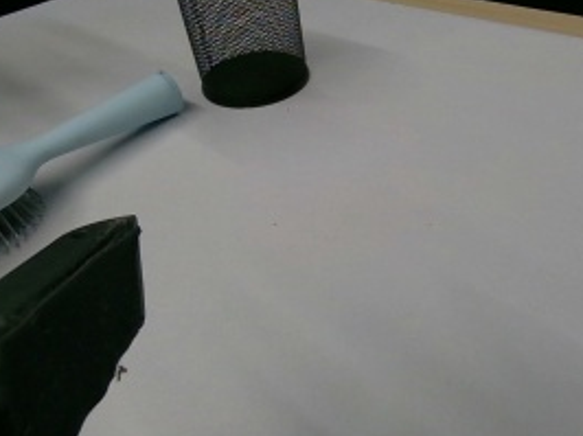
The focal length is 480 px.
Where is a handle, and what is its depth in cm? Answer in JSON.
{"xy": [147, 101], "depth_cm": 32.1}
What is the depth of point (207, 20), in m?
0.305
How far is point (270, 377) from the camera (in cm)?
18.3
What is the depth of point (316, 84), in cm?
35.7
